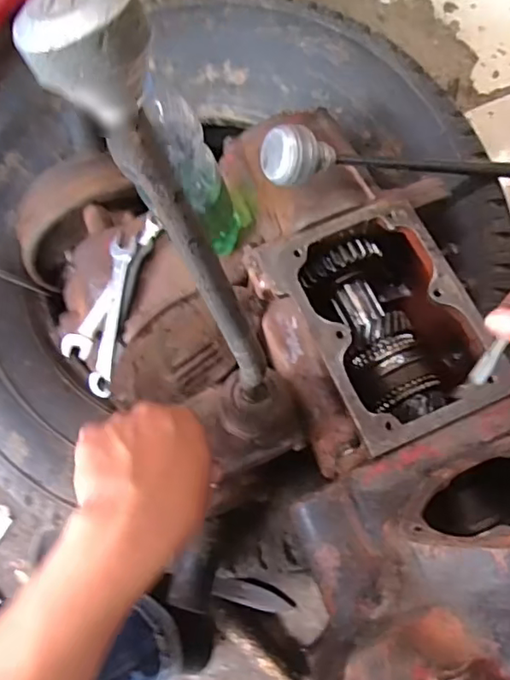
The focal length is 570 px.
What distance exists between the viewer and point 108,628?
0.305 meters

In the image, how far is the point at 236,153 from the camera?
562 mm

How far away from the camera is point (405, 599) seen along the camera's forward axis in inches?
15.80

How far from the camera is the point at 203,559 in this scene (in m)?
0.572

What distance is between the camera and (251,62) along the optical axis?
662mm

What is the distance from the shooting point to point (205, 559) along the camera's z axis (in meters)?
0.573

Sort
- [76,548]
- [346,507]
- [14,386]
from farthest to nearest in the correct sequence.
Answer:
[14,386], [346,507], [76,548]

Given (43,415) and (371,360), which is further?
(43,415)

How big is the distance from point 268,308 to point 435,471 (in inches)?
8.08

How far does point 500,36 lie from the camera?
0.819 meters

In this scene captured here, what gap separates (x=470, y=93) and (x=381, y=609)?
0.721 m

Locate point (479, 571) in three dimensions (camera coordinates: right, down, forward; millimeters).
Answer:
(143, 148, 365)

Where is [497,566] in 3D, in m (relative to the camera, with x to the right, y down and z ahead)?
(0.152, 0.142, 0.359)

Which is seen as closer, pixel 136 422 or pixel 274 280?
pixel 136 422

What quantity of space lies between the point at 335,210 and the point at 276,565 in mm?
374

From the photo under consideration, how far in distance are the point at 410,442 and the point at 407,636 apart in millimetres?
146

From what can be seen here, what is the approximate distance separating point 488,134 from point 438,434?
0.543 m

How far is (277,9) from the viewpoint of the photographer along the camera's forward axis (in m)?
0.648

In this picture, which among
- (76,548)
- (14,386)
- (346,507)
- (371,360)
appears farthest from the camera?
(14,386)

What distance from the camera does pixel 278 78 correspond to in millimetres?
656

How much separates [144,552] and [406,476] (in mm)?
222

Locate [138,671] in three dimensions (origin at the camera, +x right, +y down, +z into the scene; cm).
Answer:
(-11.1, 31.7, 55.5)

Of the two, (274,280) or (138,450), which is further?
(274,280)
